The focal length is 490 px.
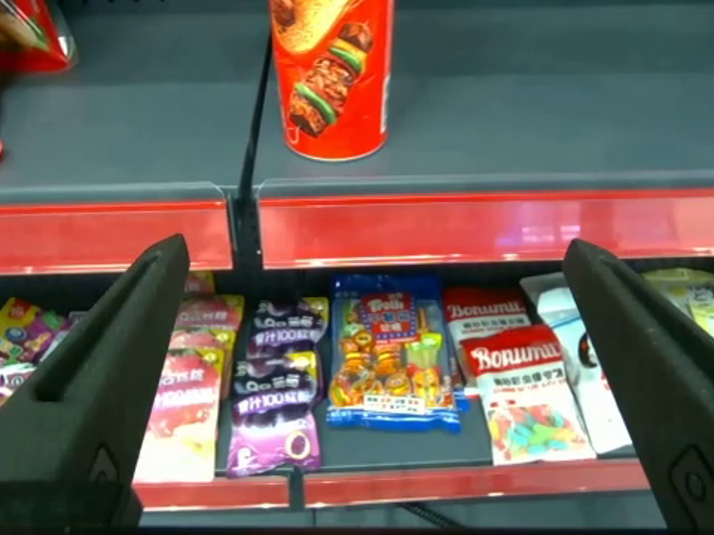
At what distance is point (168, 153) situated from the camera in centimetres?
29.7

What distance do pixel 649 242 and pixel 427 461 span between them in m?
0.38

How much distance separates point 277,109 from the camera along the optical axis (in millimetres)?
341

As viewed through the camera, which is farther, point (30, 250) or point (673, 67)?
point (673, 67)

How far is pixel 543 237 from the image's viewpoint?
280mm

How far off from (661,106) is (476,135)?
0.474 ft

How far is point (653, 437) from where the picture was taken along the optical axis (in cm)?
9.6

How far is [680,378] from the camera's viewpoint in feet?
0.29

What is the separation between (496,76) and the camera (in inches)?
14.99

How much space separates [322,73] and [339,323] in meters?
0.45

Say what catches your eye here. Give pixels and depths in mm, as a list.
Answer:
- red can (332, 75): 258 mm

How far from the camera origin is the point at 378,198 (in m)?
0.27

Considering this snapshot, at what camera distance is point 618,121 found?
331mm

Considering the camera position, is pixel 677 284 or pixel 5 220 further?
pixel 677 284

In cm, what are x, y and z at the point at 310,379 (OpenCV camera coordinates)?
(-5.9, 14.6, 62.8)

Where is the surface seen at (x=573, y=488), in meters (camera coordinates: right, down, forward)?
(0.262, 0.267, 0.589)

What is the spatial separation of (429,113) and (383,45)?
0.287ft
